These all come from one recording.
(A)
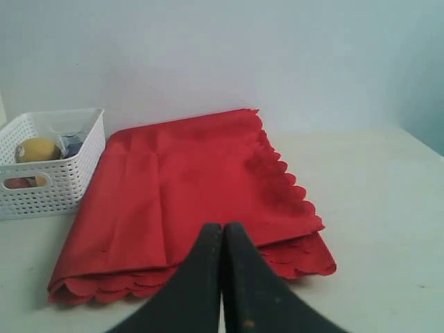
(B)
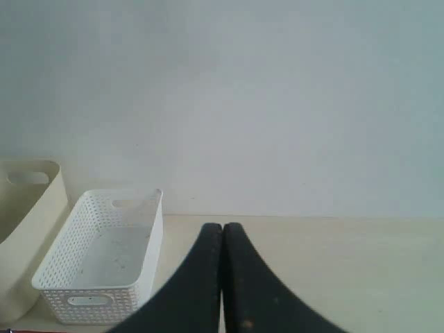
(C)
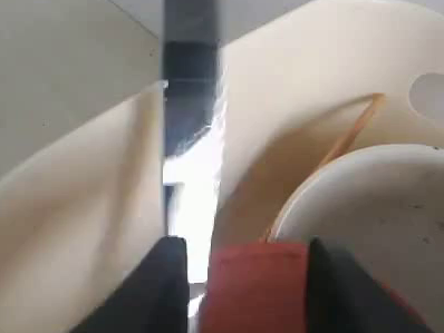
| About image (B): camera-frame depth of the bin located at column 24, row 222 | 48.1 centimeters |
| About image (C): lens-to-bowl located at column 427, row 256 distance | 27.7 centimeters |
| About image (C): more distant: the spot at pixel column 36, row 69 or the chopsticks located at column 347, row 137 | The spot at pixel column 36, row 69 |
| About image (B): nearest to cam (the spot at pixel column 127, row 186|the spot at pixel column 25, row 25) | The spot at pixel column 25, row 25 |
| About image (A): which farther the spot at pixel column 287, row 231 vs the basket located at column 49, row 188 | The basket located at column 49, row 188 |
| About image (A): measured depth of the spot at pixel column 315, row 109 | 70.0 centimeters |
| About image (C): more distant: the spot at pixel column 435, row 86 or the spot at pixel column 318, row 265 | The spot at pixel column 435, row 86 |
